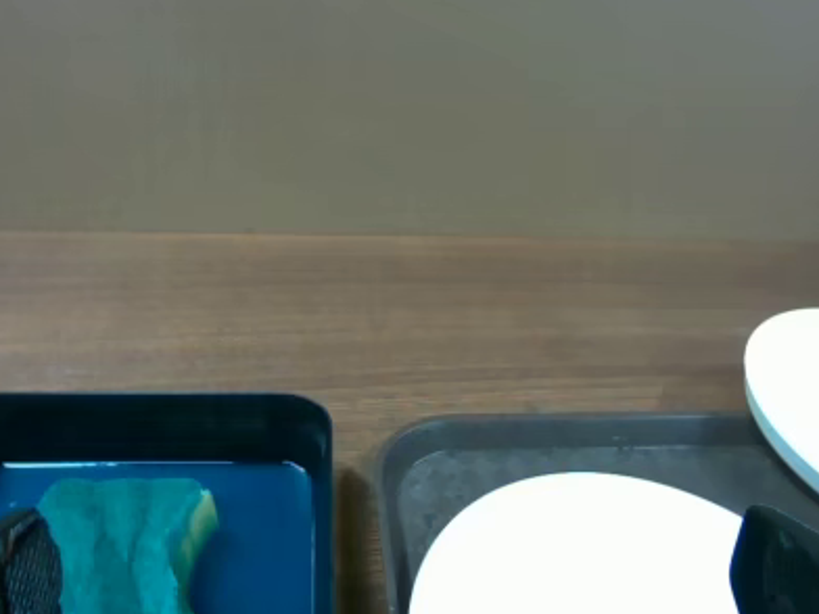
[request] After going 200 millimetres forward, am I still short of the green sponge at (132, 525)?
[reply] No
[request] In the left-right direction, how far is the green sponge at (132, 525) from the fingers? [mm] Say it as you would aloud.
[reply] One hundred five millimetres to the left
